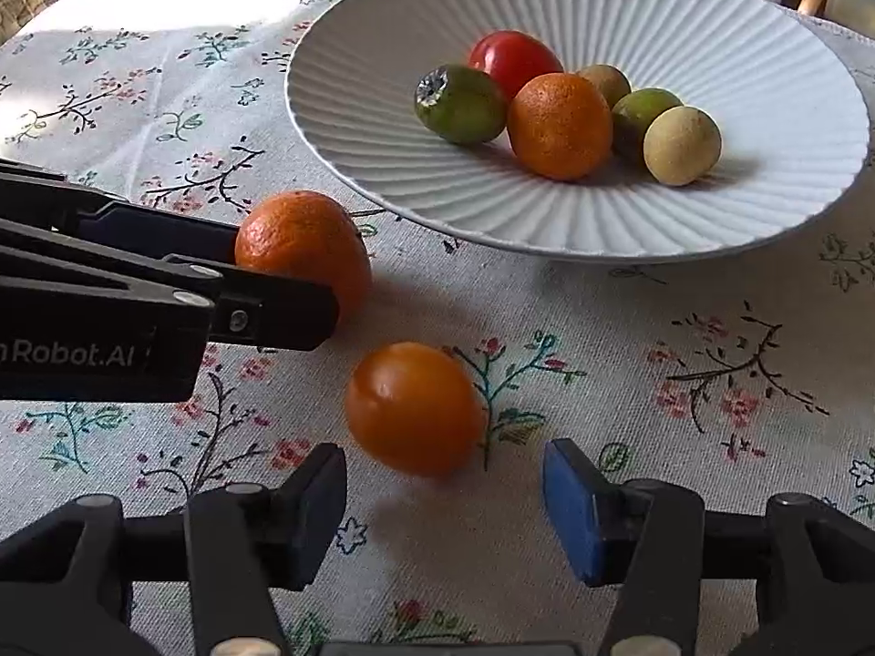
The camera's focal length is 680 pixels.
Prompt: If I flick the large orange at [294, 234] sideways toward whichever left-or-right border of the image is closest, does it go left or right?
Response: left

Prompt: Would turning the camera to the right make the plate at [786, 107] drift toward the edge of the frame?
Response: no

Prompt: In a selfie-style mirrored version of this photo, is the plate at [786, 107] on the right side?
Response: no

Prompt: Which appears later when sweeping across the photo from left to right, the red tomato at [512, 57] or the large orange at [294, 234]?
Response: the red tomato

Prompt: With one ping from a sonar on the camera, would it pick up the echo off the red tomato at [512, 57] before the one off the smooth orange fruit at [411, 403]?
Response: no

